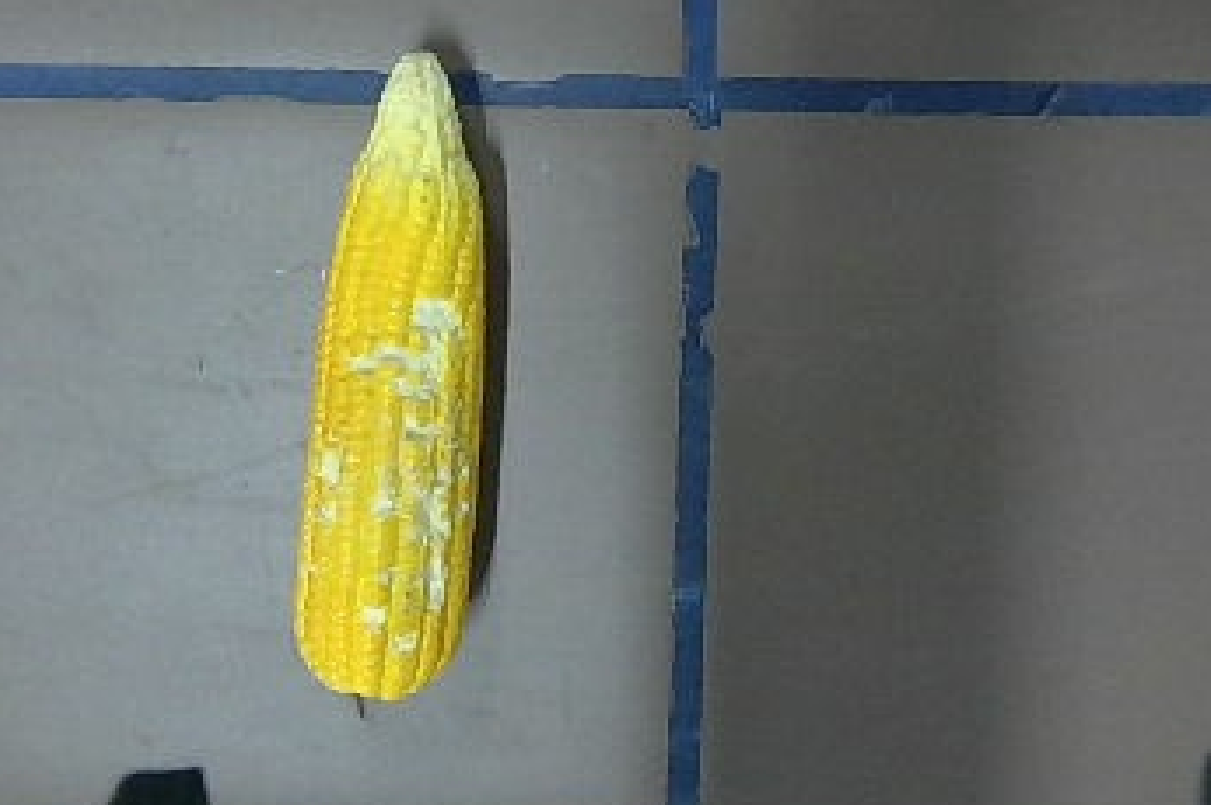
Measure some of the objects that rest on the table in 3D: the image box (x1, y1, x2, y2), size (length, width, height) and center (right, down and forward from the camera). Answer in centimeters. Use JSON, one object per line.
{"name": "yellow corn cob", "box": [294, 52, 483, 700], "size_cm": [17.6, 4.8, 5.0], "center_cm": [-5.7, -0.9, 47.0]}

